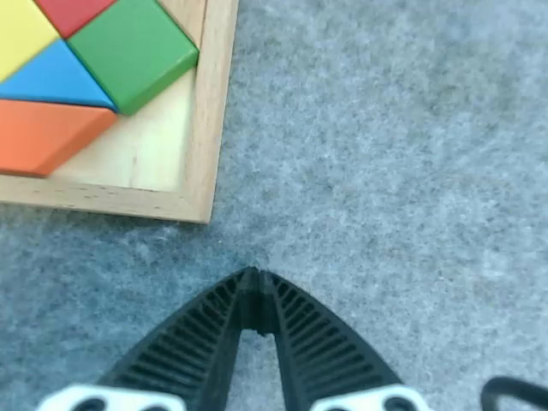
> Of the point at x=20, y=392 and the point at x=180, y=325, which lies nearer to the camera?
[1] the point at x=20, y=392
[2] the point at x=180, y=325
2
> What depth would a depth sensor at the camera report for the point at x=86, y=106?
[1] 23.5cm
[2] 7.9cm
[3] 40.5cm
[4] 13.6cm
4
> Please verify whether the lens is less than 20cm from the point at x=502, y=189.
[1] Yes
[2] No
1
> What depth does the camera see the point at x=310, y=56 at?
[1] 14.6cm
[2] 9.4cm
1
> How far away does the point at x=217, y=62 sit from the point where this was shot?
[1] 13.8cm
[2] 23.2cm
1
